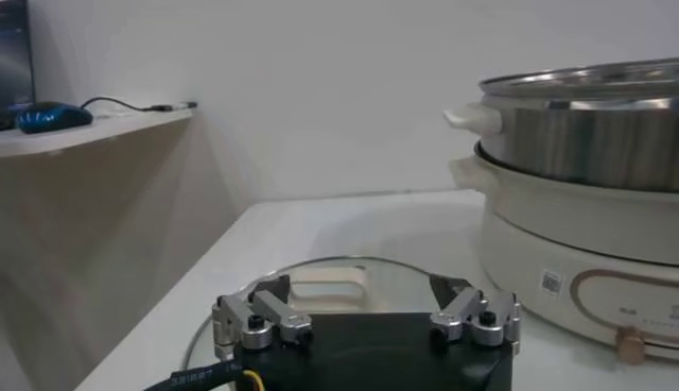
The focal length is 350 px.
The photo places the point at 278,188 at a depth of 74 centimetres.
The photo places the steamer at pixel 594,128 at a depth of 24 centimetres.
The photo places the point at 605,171 at a depth of 25 centimetres.
The photo places the point at 149,22 at a depth of 66 centimetres.
The photo places the point at 648,73 at a depth of 41 centimetres.
